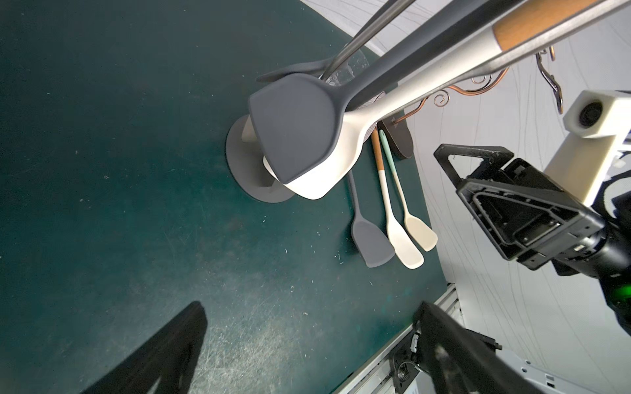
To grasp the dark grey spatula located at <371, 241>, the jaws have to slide right.
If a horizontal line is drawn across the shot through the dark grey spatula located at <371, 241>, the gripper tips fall below it.
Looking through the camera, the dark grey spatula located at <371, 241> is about 431 millimetres away.
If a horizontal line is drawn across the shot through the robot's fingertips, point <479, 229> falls above it.
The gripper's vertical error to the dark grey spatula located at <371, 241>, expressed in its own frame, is 190 millimetres down.
